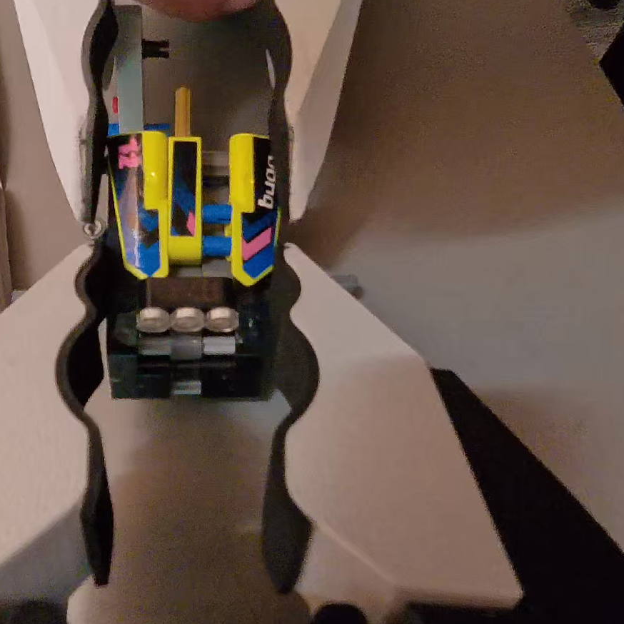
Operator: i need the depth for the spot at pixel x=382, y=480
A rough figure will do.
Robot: 8 centimeters
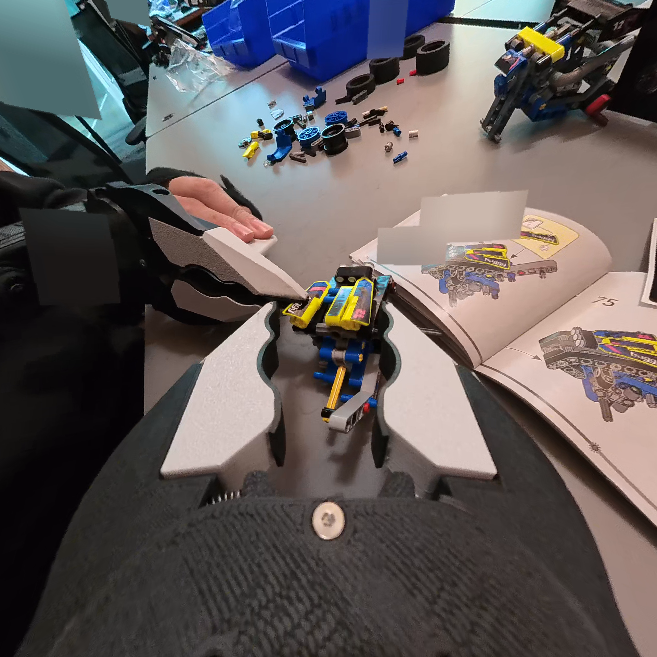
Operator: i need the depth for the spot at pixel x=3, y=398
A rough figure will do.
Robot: 17 centimeters
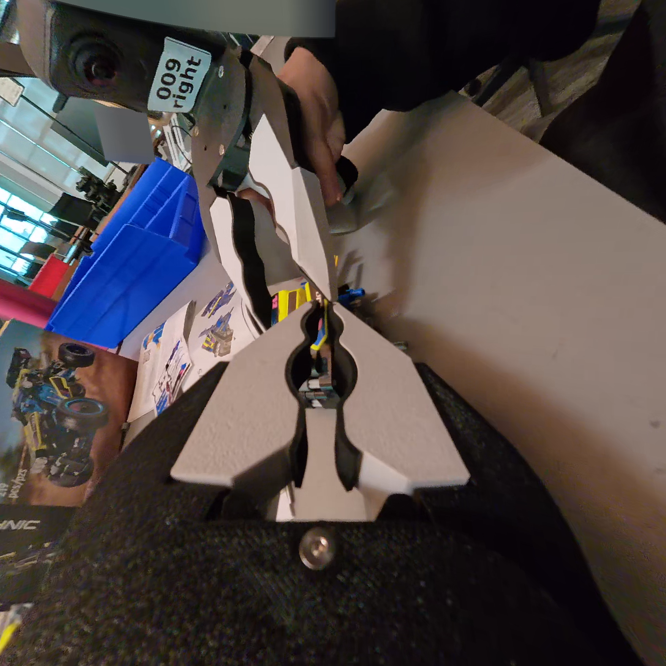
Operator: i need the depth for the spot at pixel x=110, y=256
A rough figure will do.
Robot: 40 centimeters
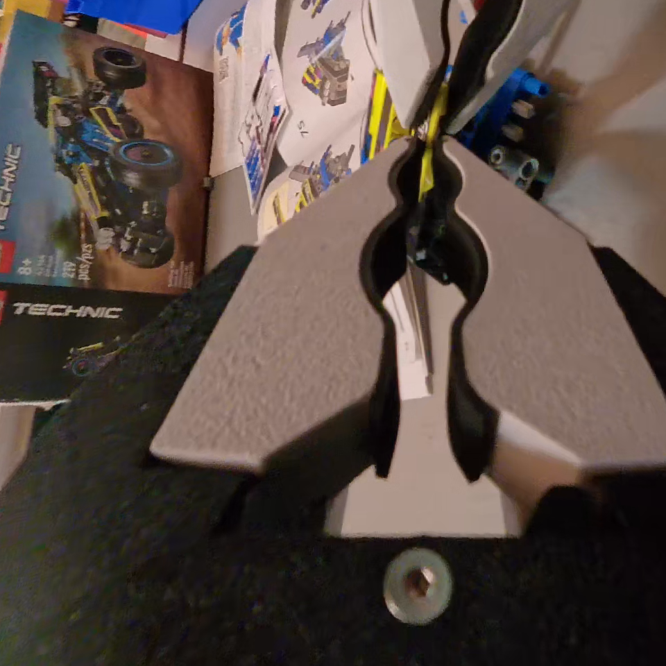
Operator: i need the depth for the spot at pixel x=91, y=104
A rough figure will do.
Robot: 40 centimeters
